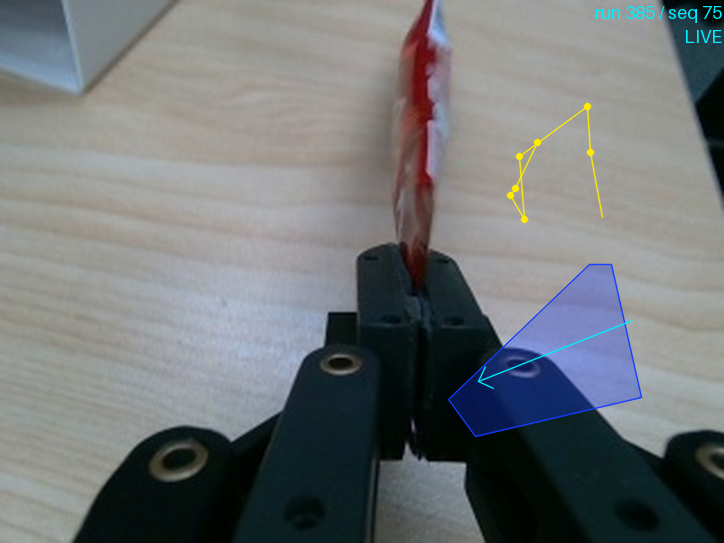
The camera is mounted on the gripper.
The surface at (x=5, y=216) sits 130 millimetres from the camera.
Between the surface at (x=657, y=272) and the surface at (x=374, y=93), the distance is 114 millimetres.
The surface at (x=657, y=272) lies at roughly 154 millimetres from the camera.
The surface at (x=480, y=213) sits 157 millimetres from the camera.
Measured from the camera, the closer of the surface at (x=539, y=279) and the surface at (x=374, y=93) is the surface at (x=539, y=279).
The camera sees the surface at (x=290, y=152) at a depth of 159 millimetres.
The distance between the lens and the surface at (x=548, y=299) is 142 millimetres.
